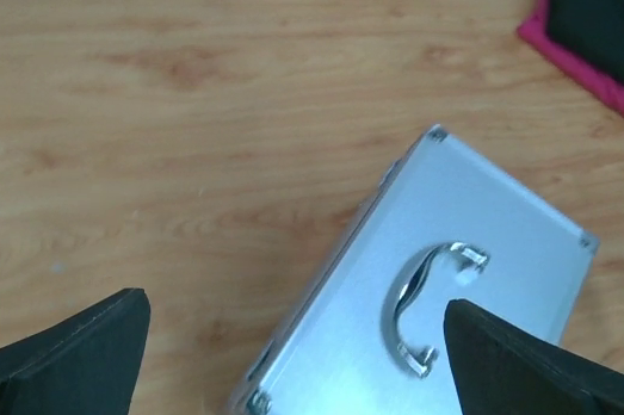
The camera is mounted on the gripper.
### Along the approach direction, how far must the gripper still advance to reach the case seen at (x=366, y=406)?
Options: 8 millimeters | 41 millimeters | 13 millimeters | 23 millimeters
41 millimeters

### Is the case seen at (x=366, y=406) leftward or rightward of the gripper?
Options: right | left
right

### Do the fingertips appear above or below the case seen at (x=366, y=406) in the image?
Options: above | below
above

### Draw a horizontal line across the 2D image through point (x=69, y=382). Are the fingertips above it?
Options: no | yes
yes

